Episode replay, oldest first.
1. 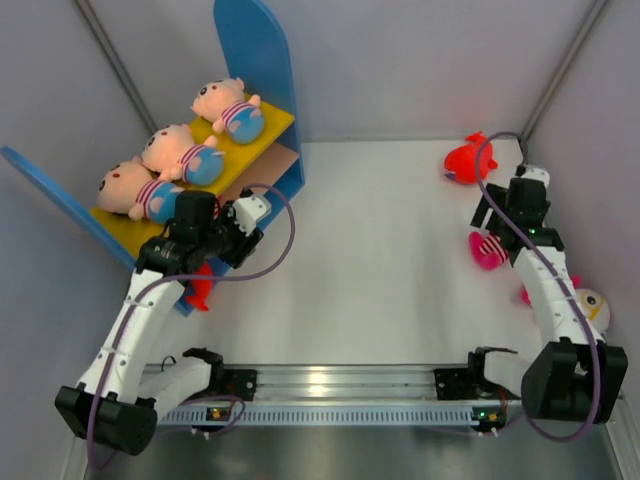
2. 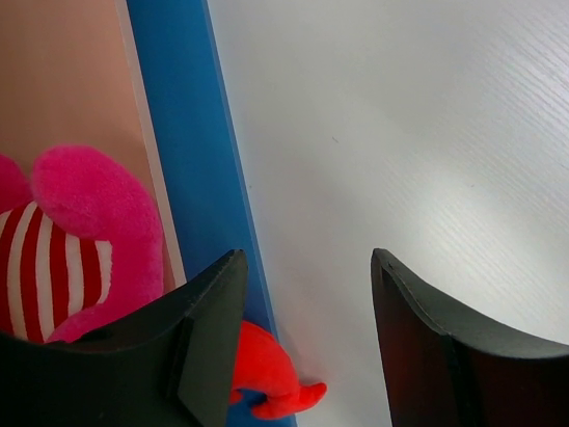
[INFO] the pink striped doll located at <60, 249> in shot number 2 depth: 18.0 cm.
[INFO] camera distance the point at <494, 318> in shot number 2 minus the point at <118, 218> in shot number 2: 13.4 cm.
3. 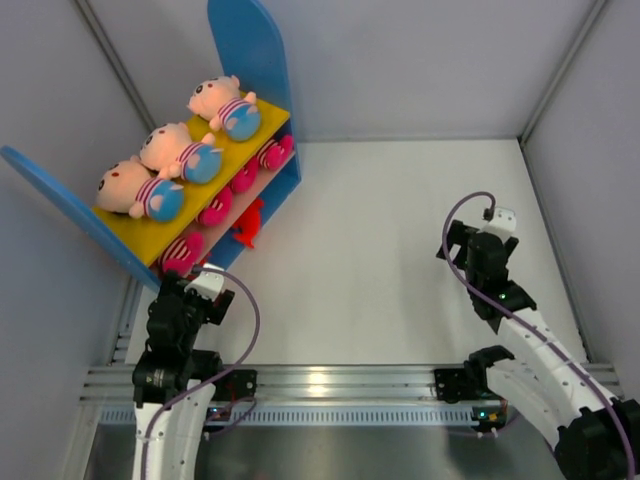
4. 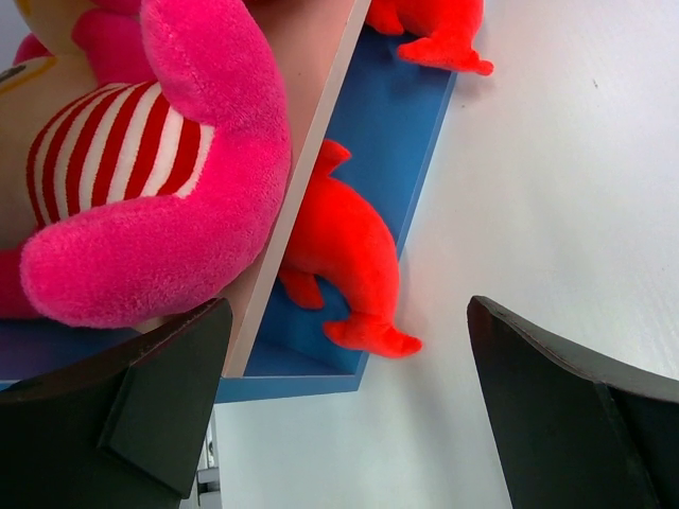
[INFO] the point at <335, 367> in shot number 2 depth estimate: 35.9 cm.
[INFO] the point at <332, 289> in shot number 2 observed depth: 35.4 cm.
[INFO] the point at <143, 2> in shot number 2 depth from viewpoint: 36.9 cm.
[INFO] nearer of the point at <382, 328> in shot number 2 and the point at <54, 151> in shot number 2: The point at <382, 328> in shot number 2.
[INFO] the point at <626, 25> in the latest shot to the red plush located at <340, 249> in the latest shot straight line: 23.9 cm.
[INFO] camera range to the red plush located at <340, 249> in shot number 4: 25.6 cm.
